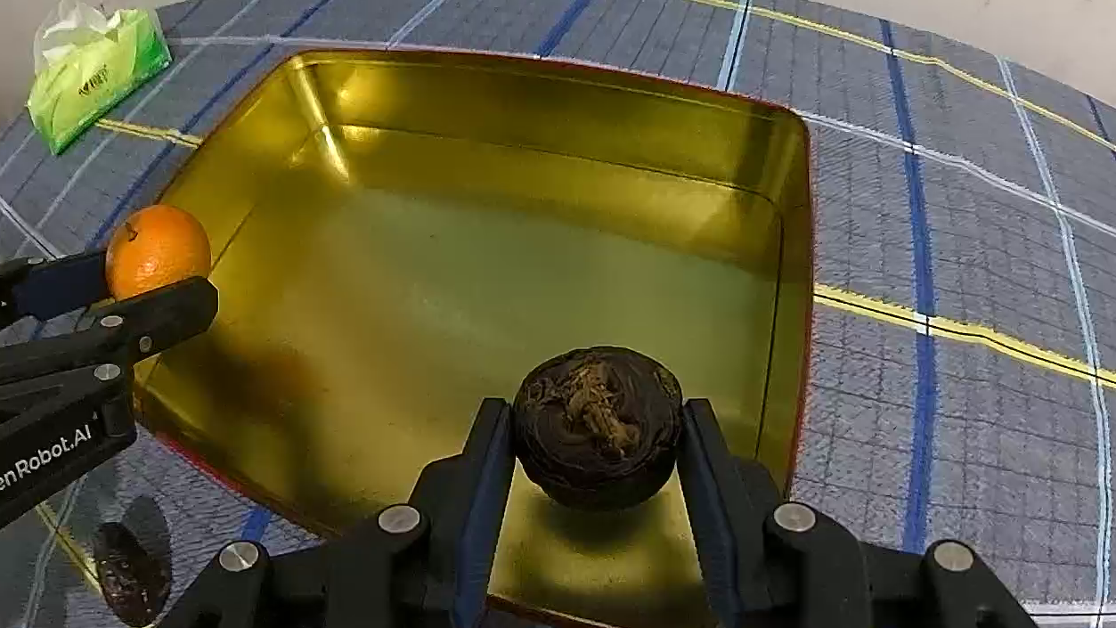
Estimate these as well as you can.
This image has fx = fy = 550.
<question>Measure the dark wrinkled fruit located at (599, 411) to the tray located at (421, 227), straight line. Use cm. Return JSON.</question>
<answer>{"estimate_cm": 14.3}</answer>
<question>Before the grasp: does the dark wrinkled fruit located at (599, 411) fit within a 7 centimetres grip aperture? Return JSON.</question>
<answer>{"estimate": true}</answer>
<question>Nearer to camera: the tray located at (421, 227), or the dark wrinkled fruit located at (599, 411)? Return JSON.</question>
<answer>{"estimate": "dark wrinkled fruit"}</answer>
